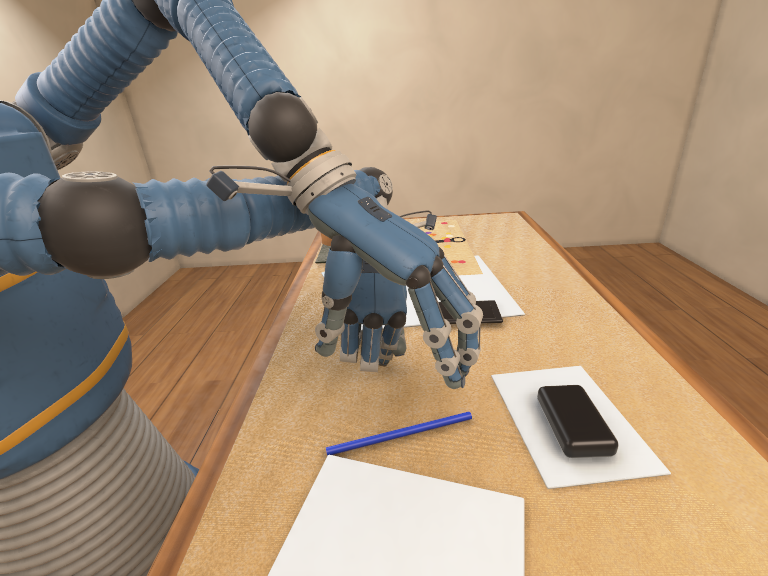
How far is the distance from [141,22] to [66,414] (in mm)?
691

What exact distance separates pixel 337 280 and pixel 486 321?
458 millimetres

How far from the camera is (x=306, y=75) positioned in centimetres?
261.2

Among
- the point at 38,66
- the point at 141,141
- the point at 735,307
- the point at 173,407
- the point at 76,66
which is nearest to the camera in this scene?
the point at 76,66

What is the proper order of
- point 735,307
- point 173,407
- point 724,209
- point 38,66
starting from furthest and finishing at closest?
point 724,209 → point 735,307 → point 38,66 → point 173,407

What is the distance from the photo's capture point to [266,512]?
0.493m

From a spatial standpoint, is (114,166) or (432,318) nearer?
(432,318)

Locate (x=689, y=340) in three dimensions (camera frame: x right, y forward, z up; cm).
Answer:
(150.8, 197.1, -25.9)

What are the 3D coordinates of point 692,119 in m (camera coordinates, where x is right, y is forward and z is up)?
(2.076, 2.687, 1.134)

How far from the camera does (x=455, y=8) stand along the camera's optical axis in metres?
2.438

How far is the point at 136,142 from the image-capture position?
277.7 cm

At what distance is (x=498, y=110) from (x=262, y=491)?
2.778 meters

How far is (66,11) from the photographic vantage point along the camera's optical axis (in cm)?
222.7

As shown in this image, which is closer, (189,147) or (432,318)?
(432,318)

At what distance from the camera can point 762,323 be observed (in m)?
2.059

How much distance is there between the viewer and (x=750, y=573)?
0.401m

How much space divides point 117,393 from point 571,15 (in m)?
3.013

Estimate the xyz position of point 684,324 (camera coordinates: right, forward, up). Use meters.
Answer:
(1.577, 2.095, -0.192)

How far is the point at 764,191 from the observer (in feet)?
7.183

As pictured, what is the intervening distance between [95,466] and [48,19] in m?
2.506

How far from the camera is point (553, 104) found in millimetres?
2670

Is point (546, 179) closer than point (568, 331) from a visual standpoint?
No

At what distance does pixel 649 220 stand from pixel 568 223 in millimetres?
604
